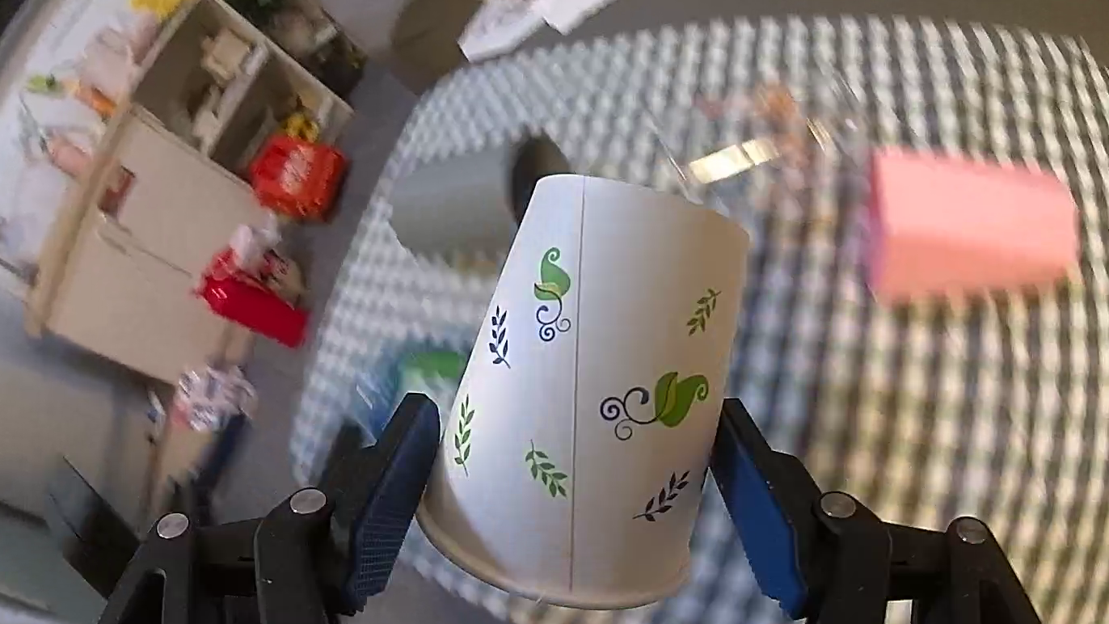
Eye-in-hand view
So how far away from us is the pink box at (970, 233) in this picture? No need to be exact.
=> 15 centimetres
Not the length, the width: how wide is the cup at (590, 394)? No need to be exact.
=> 5 centimetres
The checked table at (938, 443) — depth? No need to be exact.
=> 16 centimetres
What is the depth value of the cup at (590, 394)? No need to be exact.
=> 9 centimetres
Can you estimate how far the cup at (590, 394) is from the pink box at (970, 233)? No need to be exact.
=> 16 centimetres
